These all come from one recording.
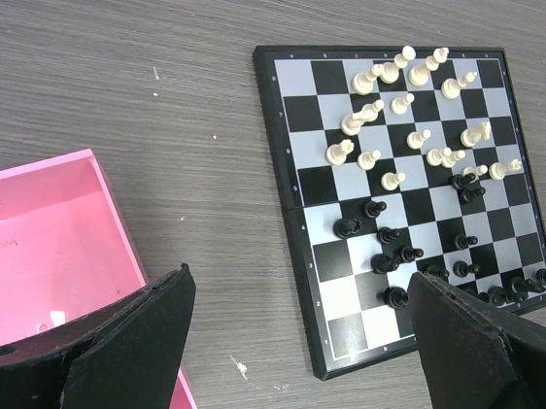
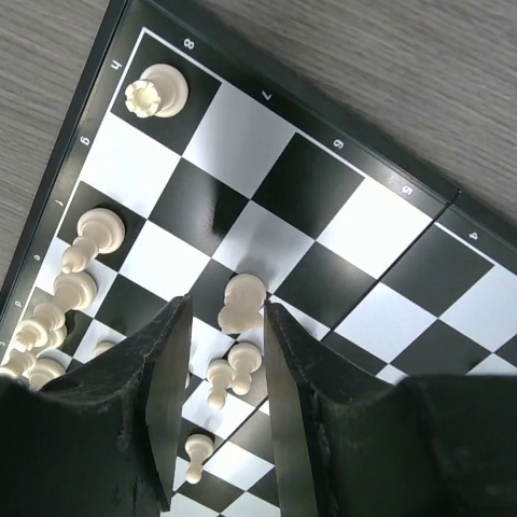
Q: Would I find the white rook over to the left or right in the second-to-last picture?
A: Right
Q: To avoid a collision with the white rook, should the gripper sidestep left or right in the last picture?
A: Right
